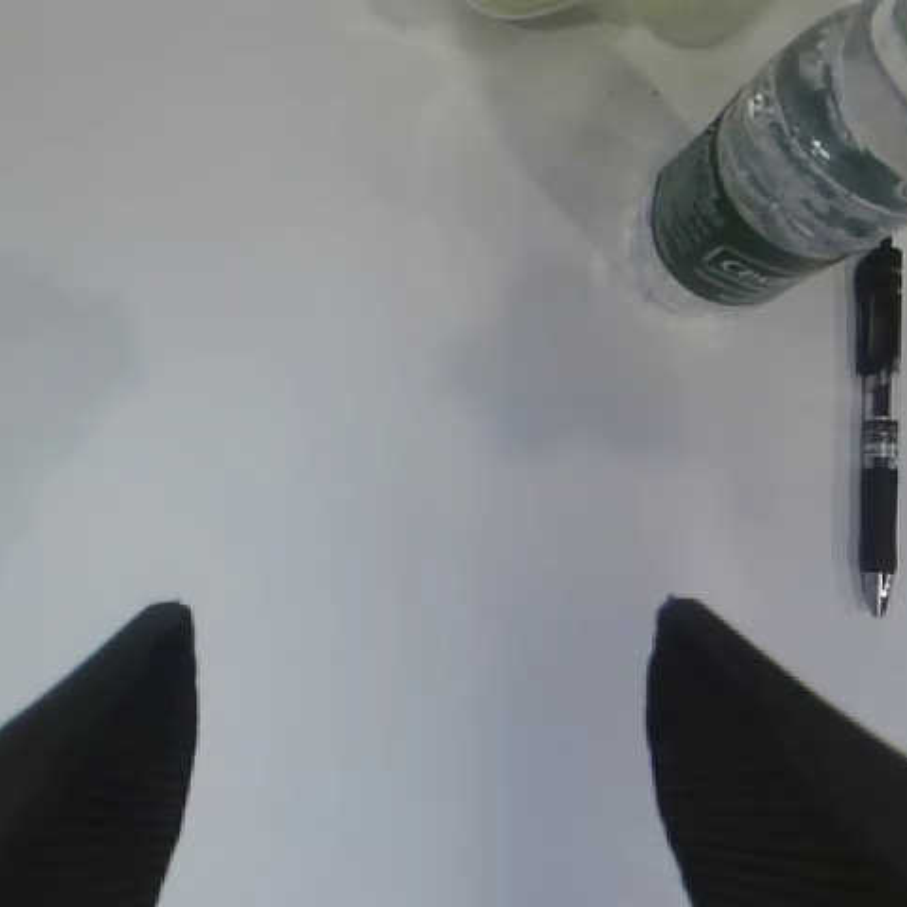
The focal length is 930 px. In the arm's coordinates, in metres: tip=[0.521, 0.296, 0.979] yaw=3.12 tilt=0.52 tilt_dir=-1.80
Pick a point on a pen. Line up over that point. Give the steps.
Pen: pixel (879, 274)
Where the gripper would land: (342, 594)
Error right in the image ≈ 0.199 m
Error up in the image ≈ 0.121 m
Image right, in the arm's axes = (cos(yaw), sin(yaw)) = (cos(3.12), sin(3.12)) = (-1.000, 0.022)
Image up, in the arm's axes = (-sin(yaw), cos(yaw)) = (-0.022, -1.000)
Move = error right · image right + error up · image up = 0.199 · (-1.000, 0.022) + 0.121 · (-0.022, -1.000) = (-0.202, -0.117) m
New position = tip + move = (0.521, 0.296) + (-0.202, -0.117) = (0.319, 0.179) m
Length of the move = √((-0.202)² + (-0.117)²) = 0.233 m
Lined up before moving (within 0.02 m)? 0.233 ≥ 0.02, so no
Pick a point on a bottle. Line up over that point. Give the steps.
Bottle: pixel (879, 112)
Where the gripper would land: (342, 594)
Error right in the image ≈ 0.118 m
Error up in the image ≈ 0.121 m
Image right, in the arm's axes = (cos(yaw), sin(yaw)) = (cos(3.12), sin(3.12)) = (-1.000, 0.022)
Image up, in the arm's axes = (-sin(yaw), cos(yaw)) = (-0.022, -1.000)
Move = error right · image right + error up · image up = 0.118 · (-1.000, 0.022) + 0.121 · (-0.022, -1.000) = (-0.121, -0.118) m
New position = tip + move = (0.521, 0.296) + (-0.121, -0.118) = (0.400, 0.178) m
Length of the move = √((-0.121)² + (-0.118)²) = 0.169 m
Lined up before moving (within 0.02 m)? 0.169 ≥ 0.02, so no
